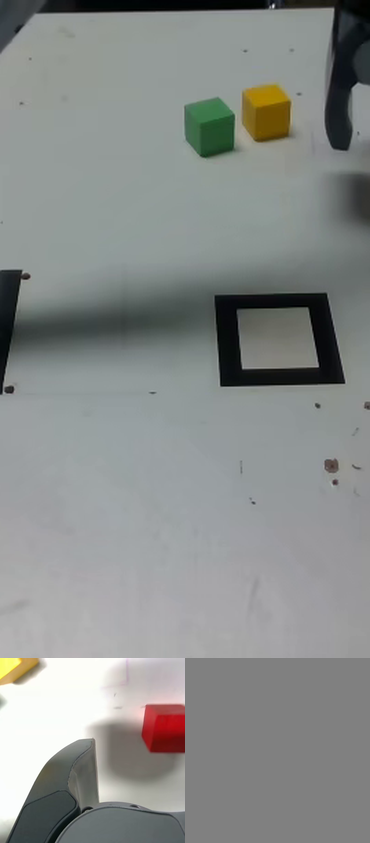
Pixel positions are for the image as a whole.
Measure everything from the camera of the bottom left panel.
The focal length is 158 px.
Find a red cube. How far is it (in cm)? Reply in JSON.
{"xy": [169, 727], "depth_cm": 14.5}
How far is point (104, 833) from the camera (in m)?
0.053
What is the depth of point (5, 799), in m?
0.265
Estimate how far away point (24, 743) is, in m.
0.208
